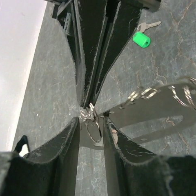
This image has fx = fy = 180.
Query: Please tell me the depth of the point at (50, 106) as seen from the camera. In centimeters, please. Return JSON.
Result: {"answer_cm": 54.4}
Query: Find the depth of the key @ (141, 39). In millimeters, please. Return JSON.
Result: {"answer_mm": 359}
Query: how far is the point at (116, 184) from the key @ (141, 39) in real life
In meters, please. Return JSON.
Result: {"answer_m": 0.340}
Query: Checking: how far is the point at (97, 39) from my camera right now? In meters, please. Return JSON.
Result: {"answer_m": 0.125}
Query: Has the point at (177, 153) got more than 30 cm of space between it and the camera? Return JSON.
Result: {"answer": false}
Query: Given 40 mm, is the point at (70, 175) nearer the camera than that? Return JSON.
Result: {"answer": false}
